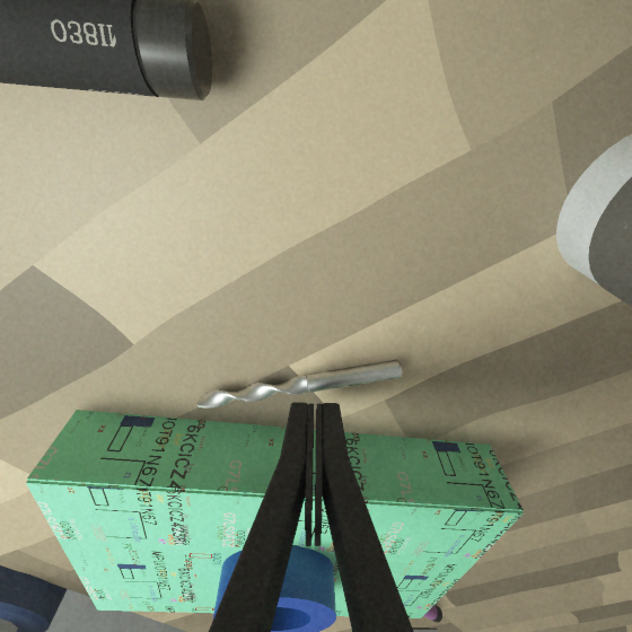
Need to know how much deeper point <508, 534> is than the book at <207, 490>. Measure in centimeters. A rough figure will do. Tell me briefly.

About 9 cm.

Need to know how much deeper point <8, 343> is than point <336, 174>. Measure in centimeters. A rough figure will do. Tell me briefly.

About 3 cm.

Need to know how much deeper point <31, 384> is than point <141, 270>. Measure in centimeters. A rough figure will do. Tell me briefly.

About 3 cm.

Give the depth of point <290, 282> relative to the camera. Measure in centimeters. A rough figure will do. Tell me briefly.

Estimated at 12 cm.

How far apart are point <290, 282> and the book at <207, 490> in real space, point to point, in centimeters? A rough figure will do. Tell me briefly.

I get 9 cm.

